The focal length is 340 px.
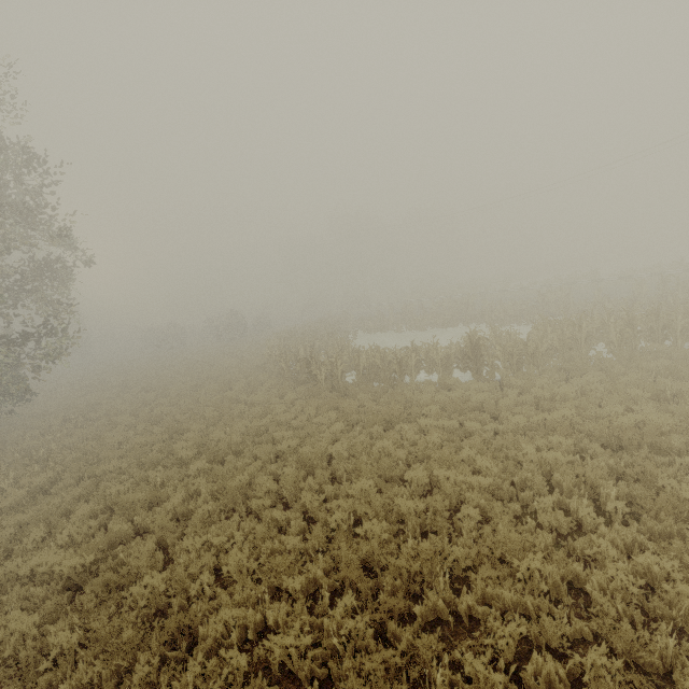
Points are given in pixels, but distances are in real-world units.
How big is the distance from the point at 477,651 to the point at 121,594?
602cm

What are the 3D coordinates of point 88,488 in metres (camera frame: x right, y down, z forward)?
(-7.43, 4.18, 10.02)

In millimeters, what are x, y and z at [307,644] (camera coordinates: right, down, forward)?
(-484, 3906, 4488)

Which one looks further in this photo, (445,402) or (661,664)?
(445,402)

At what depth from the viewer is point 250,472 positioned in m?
9.16

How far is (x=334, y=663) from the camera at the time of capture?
15.0 ft

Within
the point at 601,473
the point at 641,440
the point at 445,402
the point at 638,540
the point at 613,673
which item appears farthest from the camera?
the point at 445,402

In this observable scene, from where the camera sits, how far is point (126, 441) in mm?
13586

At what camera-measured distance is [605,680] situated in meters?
3.91

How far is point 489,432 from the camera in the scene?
9.27 m

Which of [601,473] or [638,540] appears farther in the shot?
[601,473]

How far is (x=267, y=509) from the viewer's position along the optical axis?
7480 mm

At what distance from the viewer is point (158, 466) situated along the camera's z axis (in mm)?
11250

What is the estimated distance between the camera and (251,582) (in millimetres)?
5730

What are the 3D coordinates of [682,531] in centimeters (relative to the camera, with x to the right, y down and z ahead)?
(533, 295, 544)

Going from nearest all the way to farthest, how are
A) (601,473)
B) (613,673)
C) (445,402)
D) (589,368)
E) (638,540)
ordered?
(613,673)
(638,540)
(601,473)
(445,402)
(589,368)

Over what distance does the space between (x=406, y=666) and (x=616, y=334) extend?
13740 mm

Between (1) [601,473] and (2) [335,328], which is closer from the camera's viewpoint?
(1) [601,473]

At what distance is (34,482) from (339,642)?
11.3 metres

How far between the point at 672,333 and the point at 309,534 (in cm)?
1552

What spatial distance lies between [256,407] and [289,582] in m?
8.71
